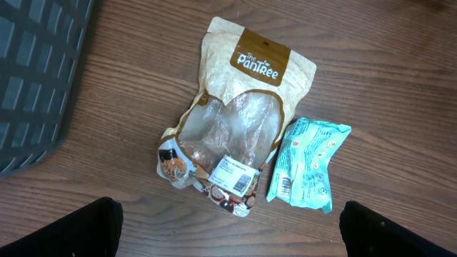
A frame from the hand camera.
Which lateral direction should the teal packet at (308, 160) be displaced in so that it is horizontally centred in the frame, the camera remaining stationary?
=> left
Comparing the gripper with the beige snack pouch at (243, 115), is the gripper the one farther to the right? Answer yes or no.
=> no
